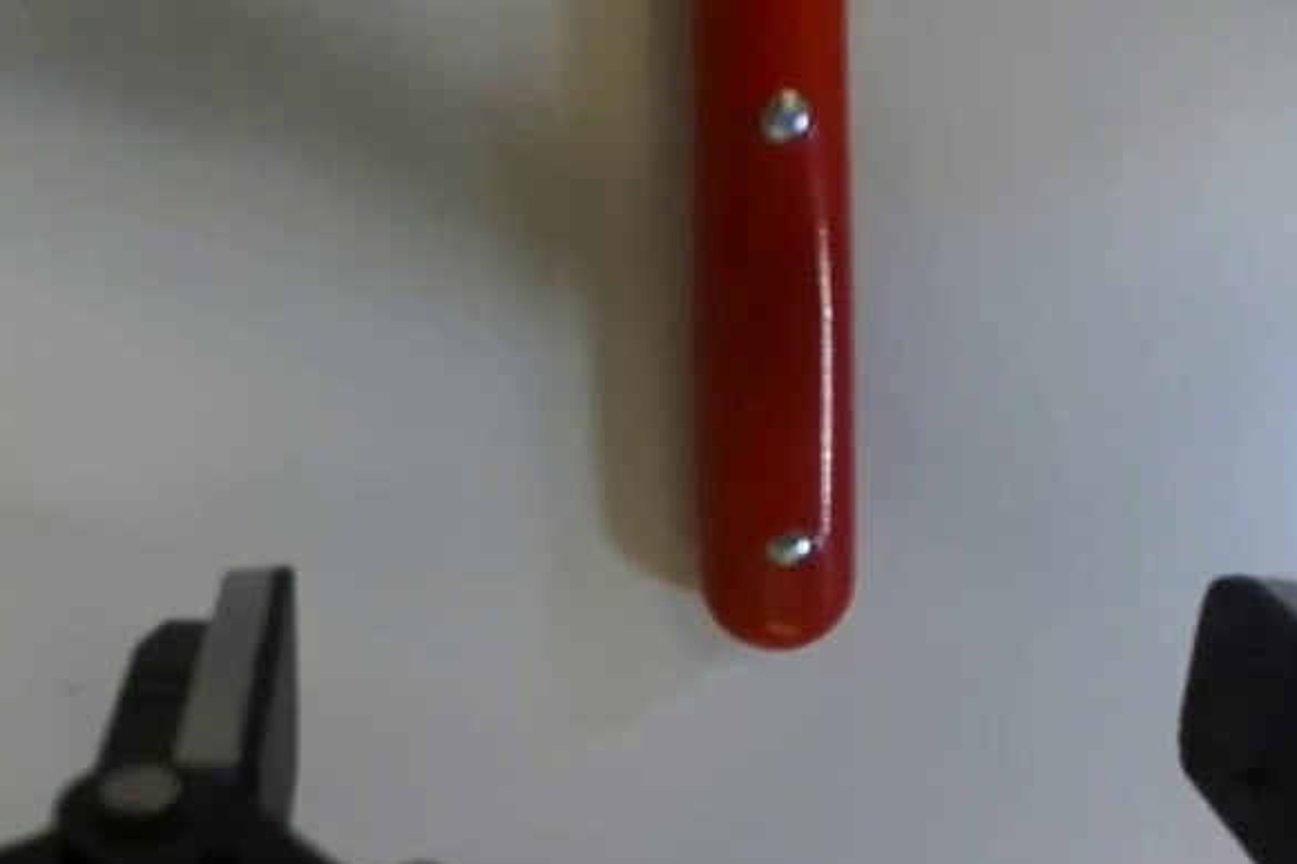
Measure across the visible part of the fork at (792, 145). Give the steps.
Real size ≈ 1.6 cm
Endpoints: (691, 146), (850, 145)
Size in pixels = √((850 − 691)² + (146 − 145)²) = 159 px
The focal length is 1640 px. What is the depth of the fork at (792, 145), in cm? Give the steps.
Depth = focal length × real size / size in pixels = 1640 × 1.6 / 159 = 16.5 cm
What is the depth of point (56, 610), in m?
0.20
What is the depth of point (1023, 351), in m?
0.19
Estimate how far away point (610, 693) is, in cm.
21.0
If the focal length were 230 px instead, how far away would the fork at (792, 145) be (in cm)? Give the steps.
Depth = focal length × real size / size in pixels = 230 × 1.6 / 159 = 2.3 cm
